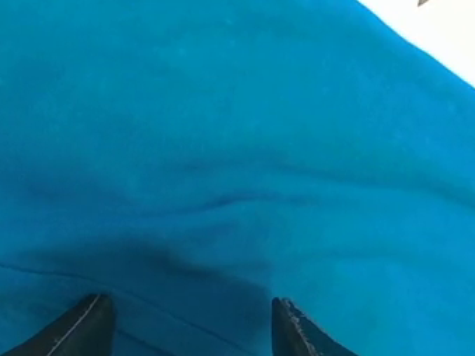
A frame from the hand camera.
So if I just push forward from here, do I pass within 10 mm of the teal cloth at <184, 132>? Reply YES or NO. NO
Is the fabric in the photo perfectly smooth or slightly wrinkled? Slightly wrinkled
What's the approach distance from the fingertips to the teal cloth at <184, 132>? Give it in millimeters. 36
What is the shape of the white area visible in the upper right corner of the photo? Roughly triangular
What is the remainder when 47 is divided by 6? The remainder when 47 is divided by 6 is 5.
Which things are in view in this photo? Blue cloth, two dark gripper fingers, white surface
